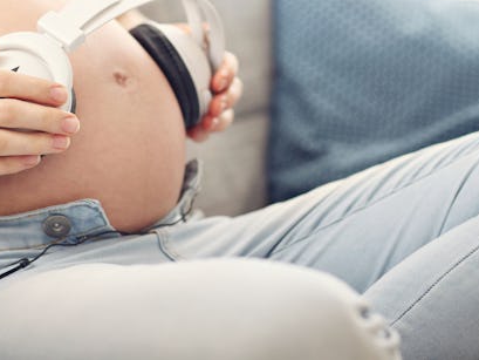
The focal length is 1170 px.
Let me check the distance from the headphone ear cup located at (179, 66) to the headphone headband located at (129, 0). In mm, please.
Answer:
124mm
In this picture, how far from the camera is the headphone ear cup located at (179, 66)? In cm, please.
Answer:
96.2cm
